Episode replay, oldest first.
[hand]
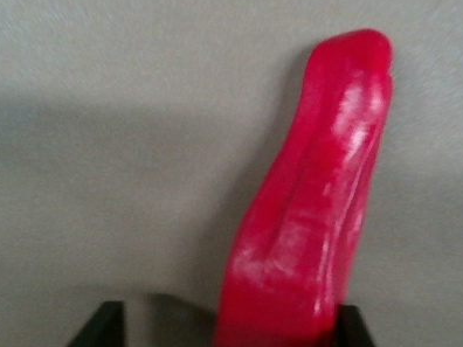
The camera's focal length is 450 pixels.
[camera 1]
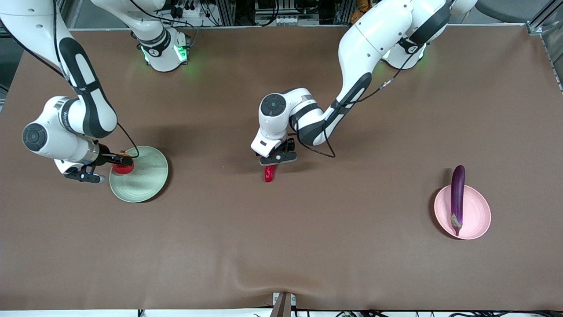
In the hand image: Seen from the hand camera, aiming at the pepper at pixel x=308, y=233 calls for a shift up.
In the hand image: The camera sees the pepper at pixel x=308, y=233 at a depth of 0.14 metres.
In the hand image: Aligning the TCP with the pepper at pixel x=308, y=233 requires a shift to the right.
